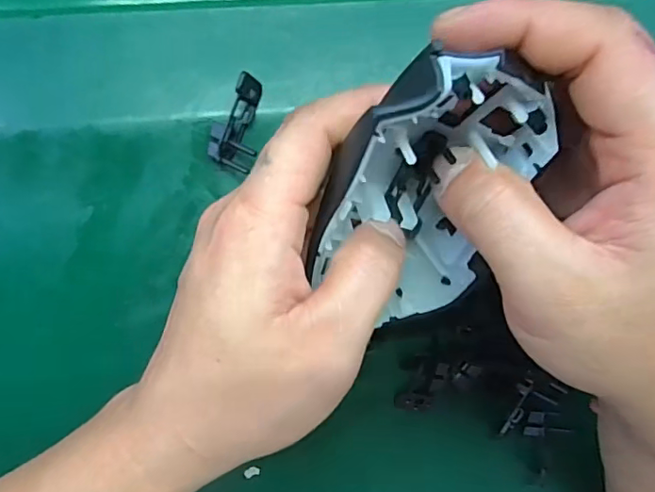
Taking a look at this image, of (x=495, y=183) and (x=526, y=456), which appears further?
(x=526, y=456)

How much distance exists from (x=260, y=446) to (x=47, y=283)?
156mm

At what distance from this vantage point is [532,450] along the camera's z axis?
0.977 feet

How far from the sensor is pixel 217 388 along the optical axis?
0.563ft

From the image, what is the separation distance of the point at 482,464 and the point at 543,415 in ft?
0.159

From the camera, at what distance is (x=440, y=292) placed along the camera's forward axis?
0.227m

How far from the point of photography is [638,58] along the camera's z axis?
16.1 cm

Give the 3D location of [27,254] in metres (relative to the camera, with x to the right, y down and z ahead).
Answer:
(-0.152, 0.006, 0.268)

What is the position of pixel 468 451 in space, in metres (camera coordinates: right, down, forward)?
(0.085, 0.125, 0.306)

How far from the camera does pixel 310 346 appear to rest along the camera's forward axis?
0.173 meters

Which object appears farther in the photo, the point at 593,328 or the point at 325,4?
the point at 325,4

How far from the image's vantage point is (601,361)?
0.176m

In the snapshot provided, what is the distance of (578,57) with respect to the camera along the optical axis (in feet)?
0.546

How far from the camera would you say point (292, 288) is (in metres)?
0.183

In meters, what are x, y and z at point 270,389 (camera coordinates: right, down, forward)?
(-0.019, 0.049, 0.172)

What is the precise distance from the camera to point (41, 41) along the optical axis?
0.873ft

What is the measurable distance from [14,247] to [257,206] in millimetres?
162

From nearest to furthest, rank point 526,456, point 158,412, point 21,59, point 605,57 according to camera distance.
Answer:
point 605,57 < point 158,412 < point 21,59 < point 526,456

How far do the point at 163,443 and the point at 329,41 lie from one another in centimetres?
20.8

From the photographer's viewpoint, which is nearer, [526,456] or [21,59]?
[21,59]

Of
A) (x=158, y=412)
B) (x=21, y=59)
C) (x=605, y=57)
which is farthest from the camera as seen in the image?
(x=21, y=59)

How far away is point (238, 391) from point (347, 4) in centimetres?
20.7

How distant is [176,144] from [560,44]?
0.588 ft
